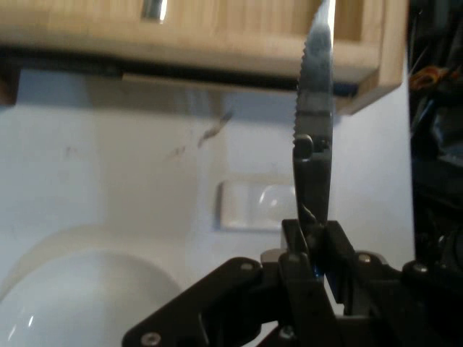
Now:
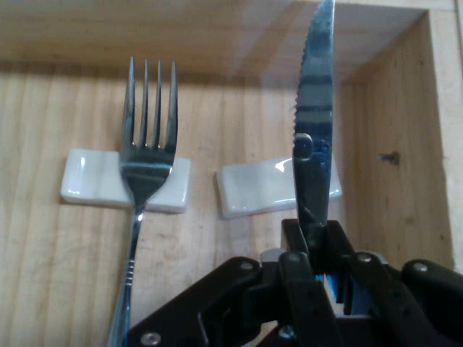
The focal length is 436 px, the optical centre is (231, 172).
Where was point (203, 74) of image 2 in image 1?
out of view
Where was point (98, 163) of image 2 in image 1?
out of view
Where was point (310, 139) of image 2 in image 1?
moved
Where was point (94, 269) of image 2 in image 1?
out of view
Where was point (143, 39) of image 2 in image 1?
out of view
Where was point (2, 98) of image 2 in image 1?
out of view
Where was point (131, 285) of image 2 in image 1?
out of view
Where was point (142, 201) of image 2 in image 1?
out of view
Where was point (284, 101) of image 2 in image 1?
out of view
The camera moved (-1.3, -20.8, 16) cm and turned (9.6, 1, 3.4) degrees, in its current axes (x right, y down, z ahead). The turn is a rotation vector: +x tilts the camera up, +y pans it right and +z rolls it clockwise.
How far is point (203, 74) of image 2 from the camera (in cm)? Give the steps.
Same point in image 1: out of view, so can't triangulate
Depth by eye ≈ 29.9 cm
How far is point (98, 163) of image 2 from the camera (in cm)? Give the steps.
Same point in image 1: out of view, so can't triangulate
Depth by eye ≈ 26.1 cm
